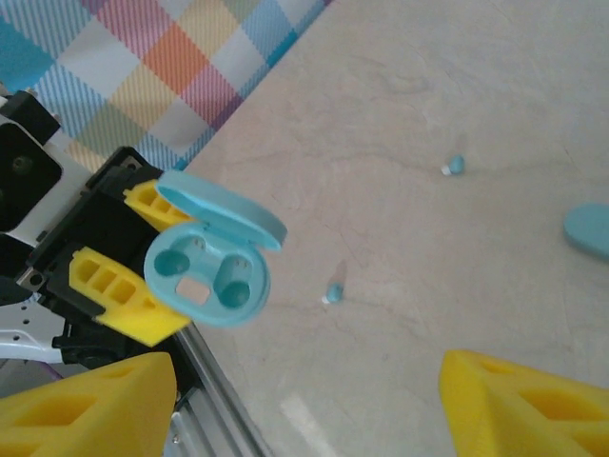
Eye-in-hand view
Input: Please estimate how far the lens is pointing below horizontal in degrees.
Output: 51°.
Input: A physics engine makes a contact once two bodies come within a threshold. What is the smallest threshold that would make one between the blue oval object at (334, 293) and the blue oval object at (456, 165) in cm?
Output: 18.1cm.
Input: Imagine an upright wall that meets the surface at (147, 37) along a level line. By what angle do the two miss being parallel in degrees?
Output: 0°.
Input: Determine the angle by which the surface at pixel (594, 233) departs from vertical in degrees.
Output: 88°.
